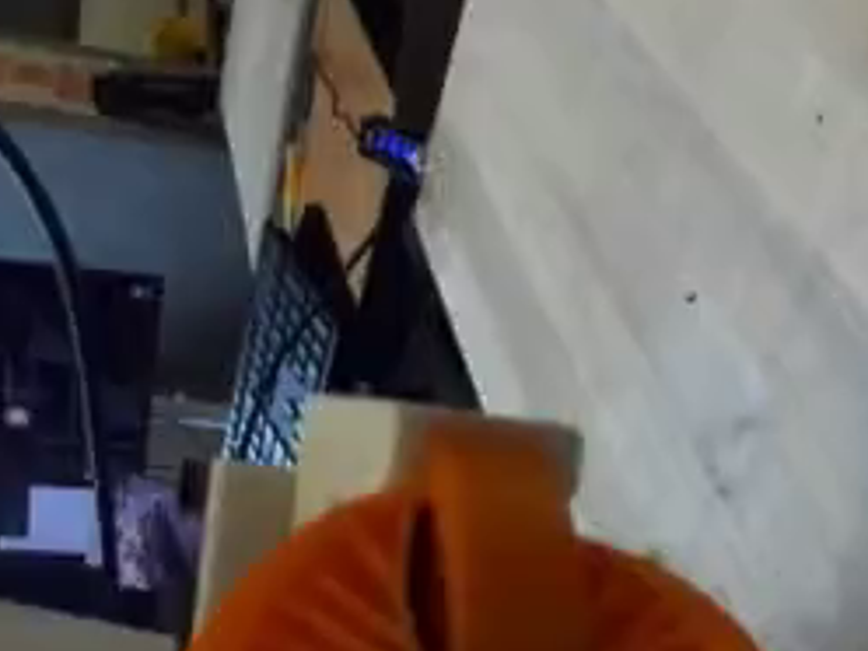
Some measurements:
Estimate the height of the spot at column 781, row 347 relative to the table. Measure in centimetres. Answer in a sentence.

The spot at column 781, row 347 is 0.0 centimeters above the table.

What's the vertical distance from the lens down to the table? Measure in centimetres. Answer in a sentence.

The camera is 21.9 centimeters above the table.

